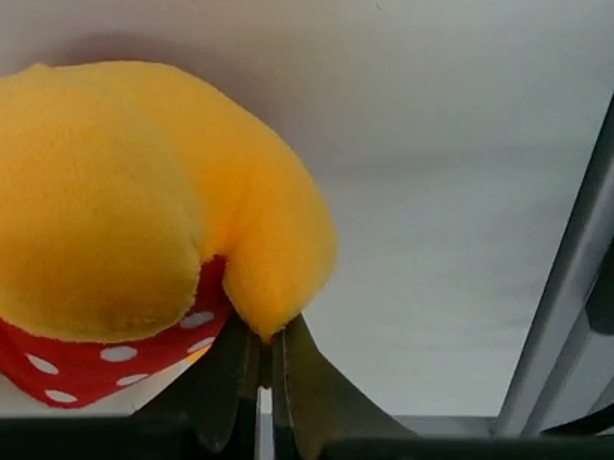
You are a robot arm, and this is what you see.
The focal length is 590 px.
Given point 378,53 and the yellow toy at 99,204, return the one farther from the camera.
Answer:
point 378,53
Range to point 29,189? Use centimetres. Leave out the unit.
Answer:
11.0
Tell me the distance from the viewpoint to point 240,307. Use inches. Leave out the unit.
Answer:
4.9
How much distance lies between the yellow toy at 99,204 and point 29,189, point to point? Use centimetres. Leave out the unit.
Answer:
1.4
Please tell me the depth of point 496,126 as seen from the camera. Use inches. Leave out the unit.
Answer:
6.5
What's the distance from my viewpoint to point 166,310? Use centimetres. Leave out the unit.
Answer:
11.8
